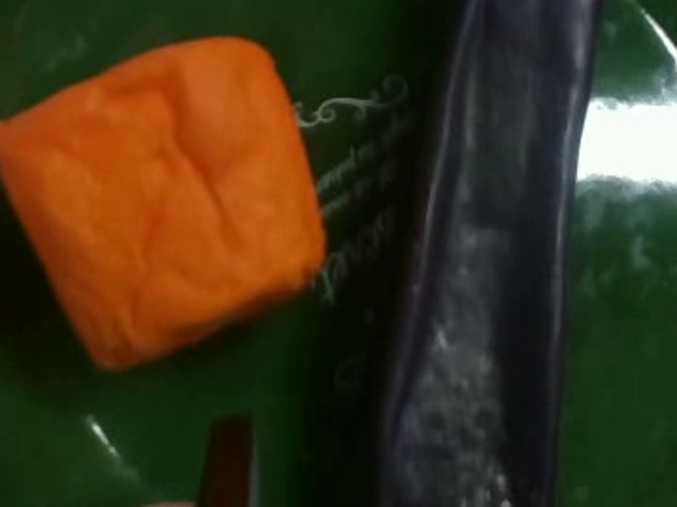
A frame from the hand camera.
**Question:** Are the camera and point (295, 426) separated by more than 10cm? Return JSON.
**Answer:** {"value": true}

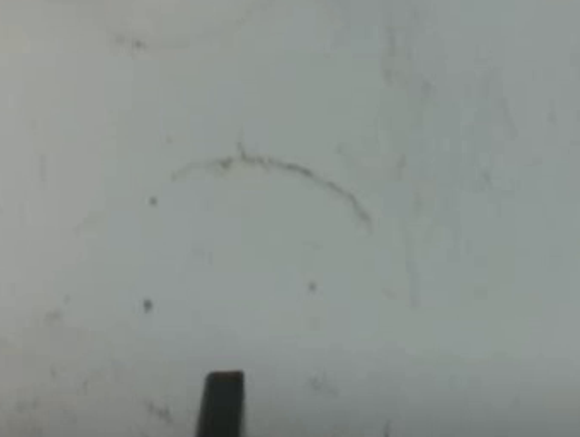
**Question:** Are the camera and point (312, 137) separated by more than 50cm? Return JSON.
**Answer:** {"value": false}

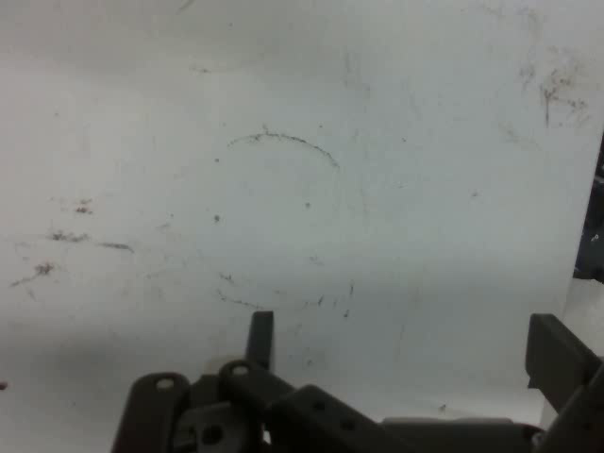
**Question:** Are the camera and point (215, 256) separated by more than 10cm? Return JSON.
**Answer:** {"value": true}

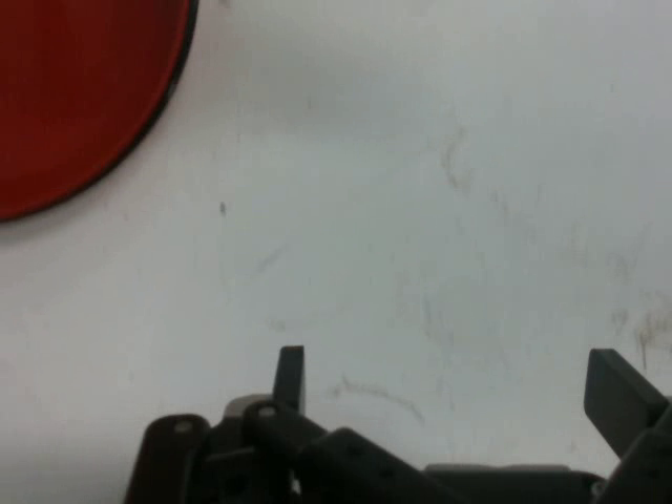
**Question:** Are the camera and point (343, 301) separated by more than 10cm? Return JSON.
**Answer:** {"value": true}

